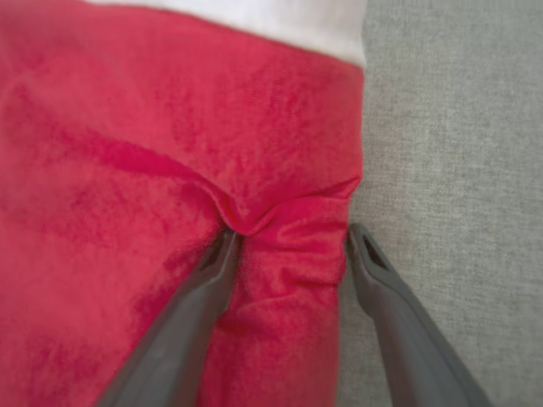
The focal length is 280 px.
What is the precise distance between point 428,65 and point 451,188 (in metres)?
0.055

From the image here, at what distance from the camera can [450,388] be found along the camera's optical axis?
48mm

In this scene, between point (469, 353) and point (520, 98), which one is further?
point (520, 98)

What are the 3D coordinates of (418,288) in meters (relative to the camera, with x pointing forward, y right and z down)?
(0.087, 0.050, 0.029)

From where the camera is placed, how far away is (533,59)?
10.3 centimetres

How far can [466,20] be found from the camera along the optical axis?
116 mm

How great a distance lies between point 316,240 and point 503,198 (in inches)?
2.69

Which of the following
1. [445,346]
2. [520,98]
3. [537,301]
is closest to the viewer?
[445,346]

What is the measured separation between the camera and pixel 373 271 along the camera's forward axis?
0.081 m

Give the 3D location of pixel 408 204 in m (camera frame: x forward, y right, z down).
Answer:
(0.096, 0.050, 0.000)

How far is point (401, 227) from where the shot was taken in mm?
94

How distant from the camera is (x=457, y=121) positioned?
10.1 cm

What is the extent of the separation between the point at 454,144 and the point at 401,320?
0.072 meters

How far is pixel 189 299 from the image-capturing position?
7.7 centimetres

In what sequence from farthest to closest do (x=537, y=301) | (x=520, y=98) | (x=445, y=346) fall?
(x=520, y=98)
(x=537, y=301)
(x=445, y=346)

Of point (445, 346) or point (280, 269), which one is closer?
point (445, 346)

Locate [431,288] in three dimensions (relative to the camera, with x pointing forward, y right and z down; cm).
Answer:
(8.6, 5.4, 2.9)

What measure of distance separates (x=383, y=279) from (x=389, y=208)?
31mm

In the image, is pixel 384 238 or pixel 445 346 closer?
pixel 445 346

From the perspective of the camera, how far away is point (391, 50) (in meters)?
0.118

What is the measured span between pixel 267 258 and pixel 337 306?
0.029 meters

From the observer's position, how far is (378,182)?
3.97 inches
